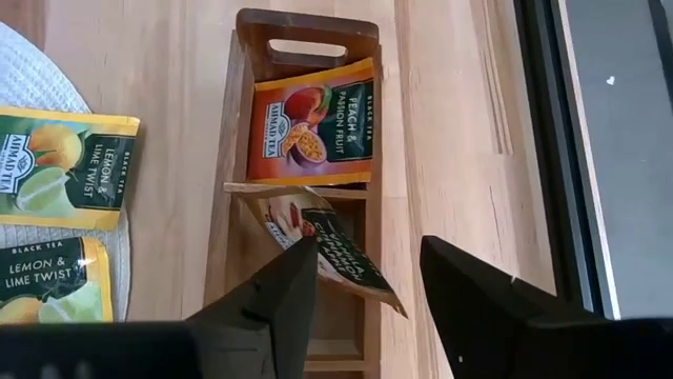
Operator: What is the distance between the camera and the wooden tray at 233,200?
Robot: The camera is separated from the wooden tray at 233,200 by 16.1 cm.
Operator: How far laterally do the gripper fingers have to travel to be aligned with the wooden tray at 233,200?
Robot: The lateral shift required before the jaws line up with the wooden tray at 233,200 is 6.2 cm left.
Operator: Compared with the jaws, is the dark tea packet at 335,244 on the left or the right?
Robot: Measured against the claw, the dark tea packet at 335,244 lies left.
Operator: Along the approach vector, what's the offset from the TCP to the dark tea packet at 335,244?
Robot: Projected onto the approach axis, the distance from the fingertips to the dark tea packet at 335,244 comes to 2.5 cm.
